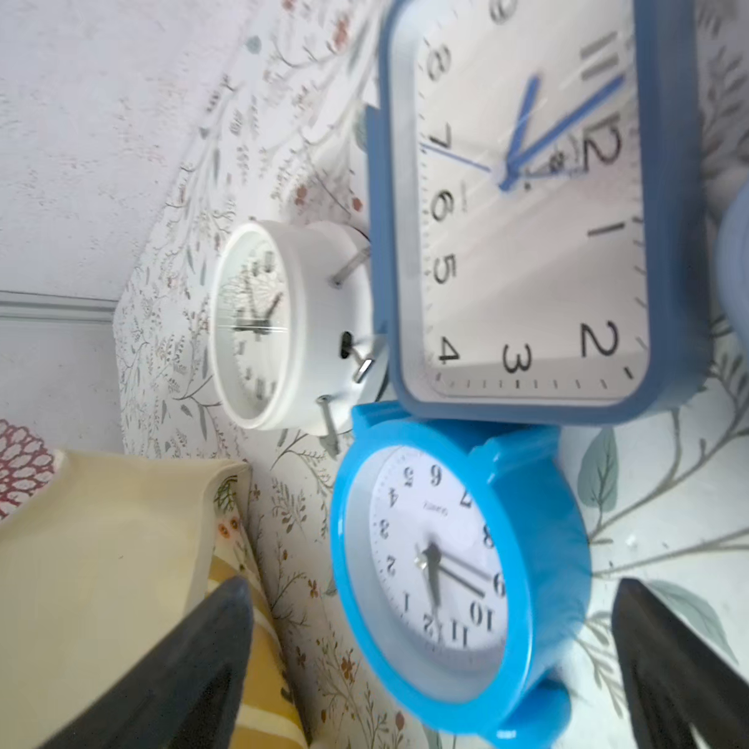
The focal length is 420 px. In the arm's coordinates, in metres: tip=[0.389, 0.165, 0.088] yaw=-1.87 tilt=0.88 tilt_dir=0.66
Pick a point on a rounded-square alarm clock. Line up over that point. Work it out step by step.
Rounded-square alarm clock: at (539, 269)
Going straight down, the gripper lands at: (546, 543)
Error right in the picture ~ -0.002 m
Error up in the picture ~ 0.079 m
Picture right, in the arm's axes = (cos(yaw), sin(yaw)) = (cos(-1.87), sin(-1.87)) = (-0.295, -0.956)
Picture up, in the arm's axes = (-sin(yaw), cos(yaw)) = (0.956, -0.295)
Move = error right * picture right + error up * picture up = -0.002 * (-0.295, -0.956) + 0.079 * (0.956, -0.295) = (0.076, -0.021) m
Target = tip + move = (0.389, 0.165) + (0.076, -0.021) = (0.465, 0.144) m
Length of the move = sqrt(0.076**2 + (-0.021)**2) = 0.079 m
Lined up to begin with (within 0.02 m)? 0.079 >= 0.02, so no
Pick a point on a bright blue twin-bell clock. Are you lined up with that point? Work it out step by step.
Bright blue twin-bell clock: at (460, 539)
Going straight down, the gripper lands at: (546, 543)
Error right in the picture ~ -0.039 m
Error up in the picture ~ -0.011 m
Picture right, in the arm's axes = (cos(yaw), sin(yaw)) = (cos(-1.87), sin(-1.87)) = (-0.295, -0.956)
Picture up, in the arm's axes = (-sin(yaw), cos(yaw)) = (0.956, -0.295)
Move = error right * picture right + error up * picture up = -0.039 * (-0.295, -0.956) + (-0.011) * (0.956, -0.295) = (0.001, 0.041) m
Target = tip + move = (0.389, 0.165) + (0.001, 0.041) = (0.390, 0.206) m
Length of the move = sqrt(0.001**2 + 0.041**2) = 0.041 m
Lined up (within 0.02 m)? 0.041 >= 0.02, so no
